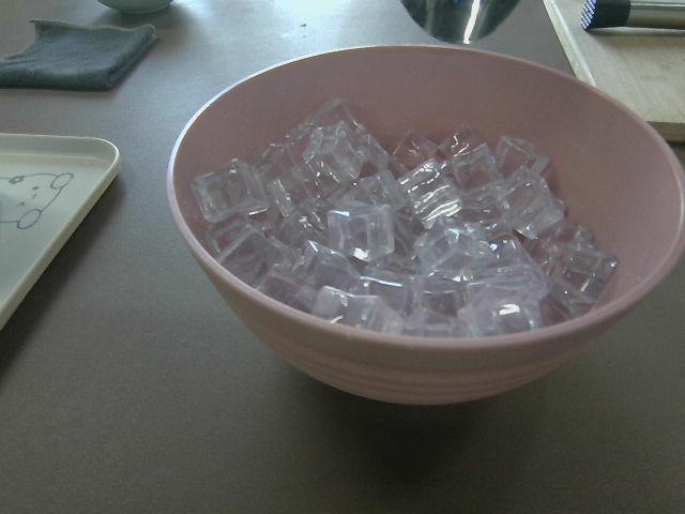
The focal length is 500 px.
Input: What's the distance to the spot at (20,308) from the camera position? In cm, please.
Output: roughly 27.3 cm
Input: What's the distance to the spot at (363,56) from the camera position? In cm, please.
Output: roughly 26.7 cm
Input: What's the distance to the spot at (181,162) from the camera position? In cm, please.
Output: roughly 19.9 cm
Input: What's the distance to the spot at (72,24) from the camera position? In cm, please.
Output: roughly 53.2 cm
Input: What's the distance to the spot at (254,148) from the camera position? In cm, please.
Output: roughly 24.2 cm
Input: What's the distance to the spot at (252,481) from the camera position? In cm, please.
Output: roughly 20.5 cm
